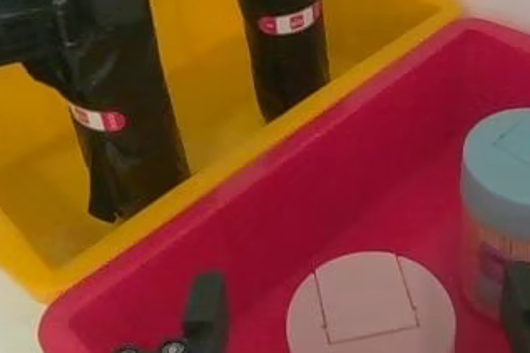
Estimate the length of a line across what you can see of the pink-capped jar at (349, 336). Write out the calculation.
True size: about 4.7 cm
Edge pixels: (286, 336), (455, 336)
Apparent size = 455 - 286 = 169 px
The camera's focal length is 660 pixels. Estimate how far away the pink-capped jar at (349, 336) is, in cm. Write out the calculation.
Distance from the camera = focal length * true size / apparent size = 660 * 4.7 / 169 = 18.4 cm
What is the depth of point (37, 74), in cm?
25.2
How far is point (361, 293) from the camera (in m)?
0.195
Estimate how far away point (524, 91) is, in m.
0.313
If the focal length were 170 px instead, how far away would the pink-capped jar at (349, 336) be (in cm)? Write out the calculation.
Distance from the camera = focal length * true size / apparent size = 170 * 4.7 / 169 = 4.7 cm
